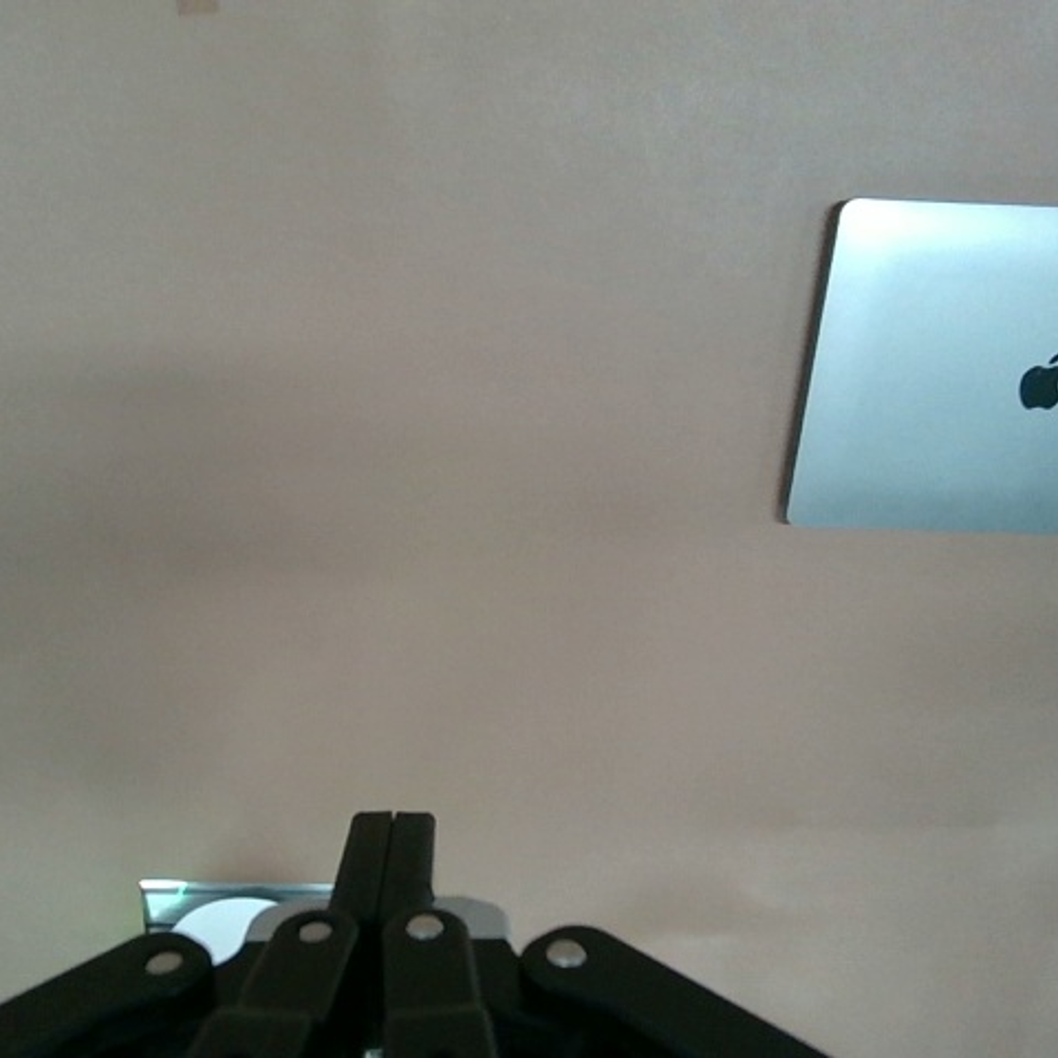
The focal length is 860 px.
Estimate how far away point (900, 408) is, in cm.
55.7
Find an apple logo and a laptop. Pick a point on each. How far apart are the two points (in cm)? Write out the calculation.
Apple logo: pixel (1041, 391), depth ≈ 55.4 cm
Laptop: pixel (977, 391), depth ≈ 55.4 cm
Difference across the image ≈ 4.3 cm
Depth difference = 55.4 - 55.4 = 0.0 cm
Straight-line distance = sqrt(difference across the image^2 + depth difference^2) = sqrt(4.3^2 + 0.0^2) = 4.3 cm
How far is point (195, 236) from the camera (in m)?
0.519
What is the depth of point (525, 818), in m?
0.678
